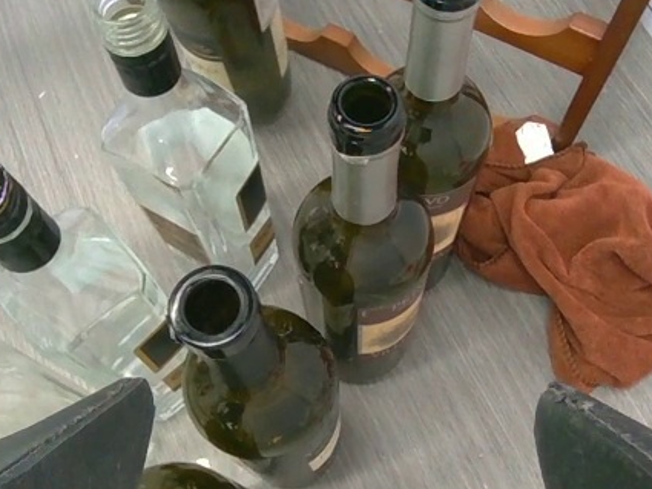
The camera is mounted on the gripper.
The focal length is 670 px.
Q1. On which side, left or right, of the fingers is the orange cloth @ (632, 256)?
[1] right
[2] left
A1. [1]

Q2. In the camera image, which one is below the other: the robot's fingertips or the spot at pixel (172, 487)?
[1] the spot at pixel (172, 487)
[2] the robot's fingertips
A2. [1]

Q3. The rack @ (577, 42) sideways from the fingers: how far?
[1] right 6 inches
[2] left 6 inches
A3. [1]

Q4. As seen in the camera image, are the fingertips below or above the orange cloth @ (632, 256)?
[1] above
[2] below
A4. [2]

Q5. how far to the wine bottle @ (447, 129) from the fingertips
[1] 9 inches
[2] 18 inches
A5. [1]

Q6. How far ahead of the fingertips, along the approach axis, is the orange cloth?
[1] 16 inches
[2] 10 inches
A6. [2]

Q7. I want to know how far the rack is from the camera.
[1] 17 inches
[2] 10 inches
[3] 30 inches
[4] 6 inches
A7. [1]

